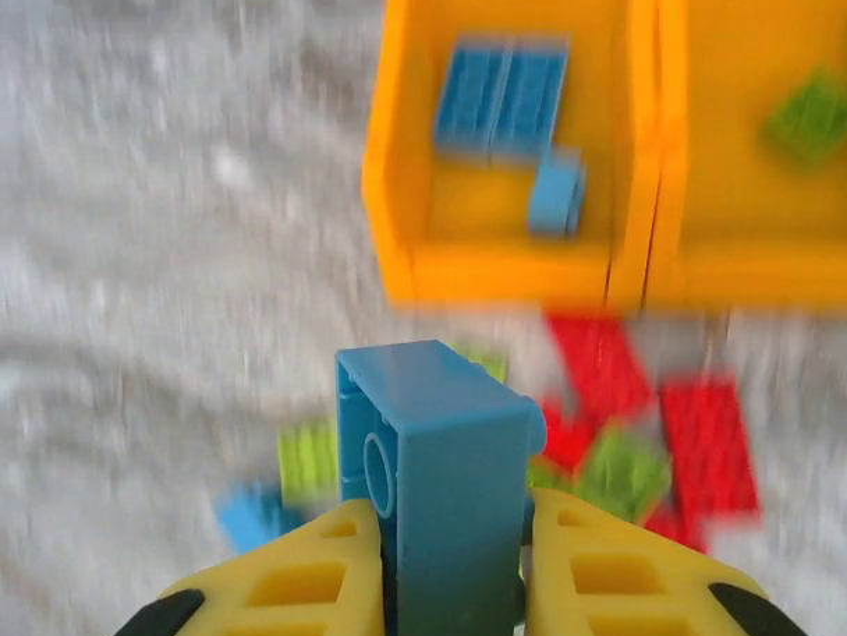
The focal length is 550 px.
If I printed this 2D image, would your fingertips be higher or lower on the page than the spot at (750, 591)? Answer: higher
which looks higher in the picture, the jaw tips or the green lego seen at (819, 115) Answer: the green lego seen at (819, 115)
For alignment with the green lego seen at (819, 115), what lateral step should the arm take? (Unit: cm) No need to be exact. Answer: right 18 centimeters
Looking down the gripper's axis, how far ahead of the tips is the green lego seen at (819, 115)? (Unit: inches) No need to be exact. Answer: 8 inches
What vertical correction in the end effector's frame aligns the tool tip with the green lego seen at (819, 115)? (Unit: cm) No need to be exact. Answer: up 5 centimeters
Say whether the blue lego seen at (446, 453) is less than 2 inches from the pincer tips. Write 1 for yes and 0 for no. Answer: 1
